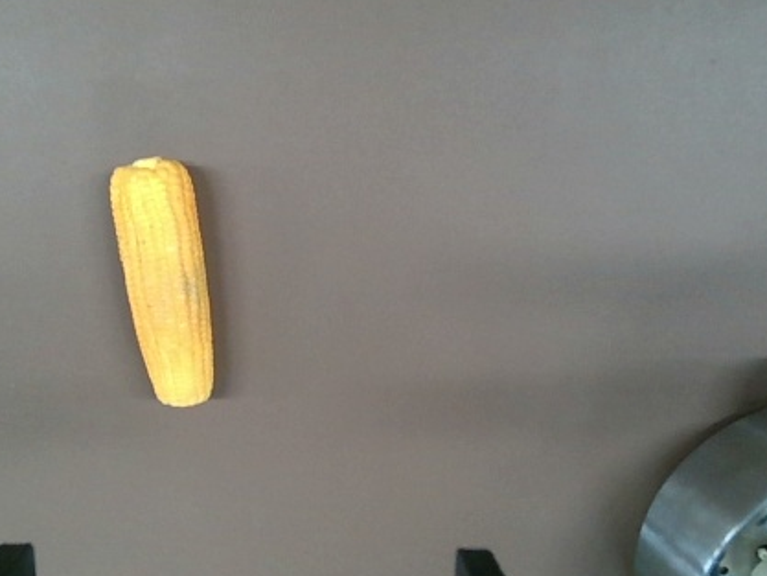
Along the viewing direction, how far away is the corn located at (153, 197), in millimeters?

I'd say 411 mm.

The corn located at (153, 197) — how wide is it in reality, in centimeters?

Probably around 4.6 cm.

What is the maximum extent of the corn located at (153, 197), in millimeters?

I make the corn located at (153, 197) about 152 mm.

